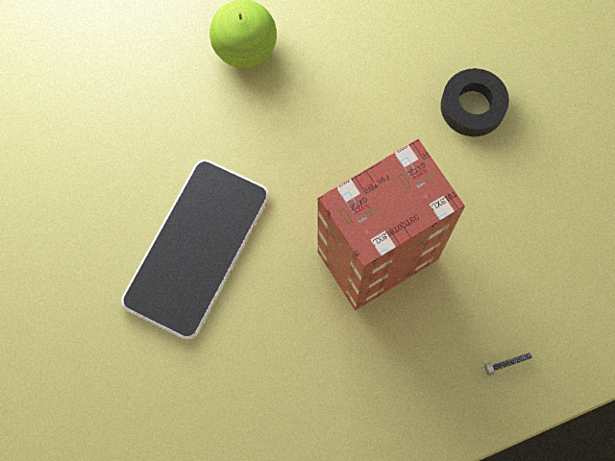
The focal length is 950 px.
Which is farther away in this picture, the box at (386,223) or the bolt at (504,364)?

The bolt

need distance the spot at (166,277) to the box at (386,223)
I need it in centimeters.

24.4 centimeters

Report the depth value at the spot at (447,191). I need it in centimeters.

71.1 centimeters

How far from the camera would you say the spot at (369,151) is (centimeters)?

89.6 centimeters

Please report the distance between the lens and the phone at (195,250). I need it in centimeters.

86.2 centimeters

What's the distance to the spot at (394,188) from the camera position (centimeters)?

71.2 centimeters

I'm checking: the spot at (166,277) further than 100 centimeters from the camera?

No

